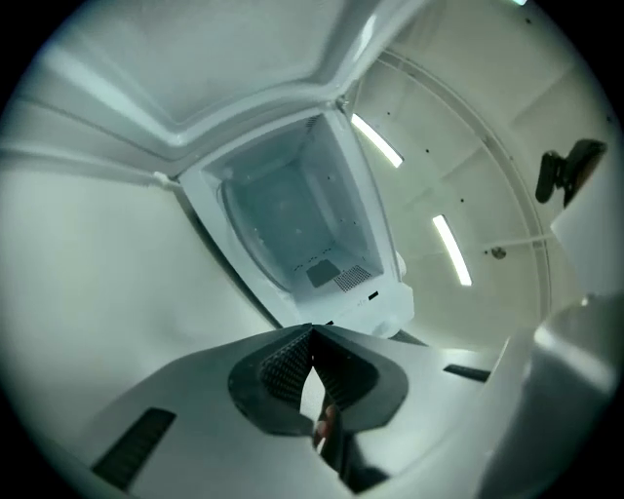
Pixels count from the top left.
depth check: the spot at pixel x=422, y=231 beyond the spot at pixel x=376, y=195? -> yes
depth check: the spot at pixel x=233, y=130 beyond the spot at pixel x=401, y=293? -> no
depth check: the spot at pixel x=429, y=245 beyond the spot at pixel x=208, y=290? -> yes
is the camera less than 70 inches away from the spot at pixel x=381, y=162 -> no
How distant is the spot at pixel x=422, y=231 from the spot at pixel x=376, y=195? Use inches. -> 142.4 inches
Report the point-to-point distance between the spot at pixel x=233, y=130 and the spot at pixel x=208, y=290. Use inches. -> 6.7 inches
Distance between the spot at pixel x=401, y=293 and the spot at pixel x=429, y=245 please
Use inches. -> 143.8 inches
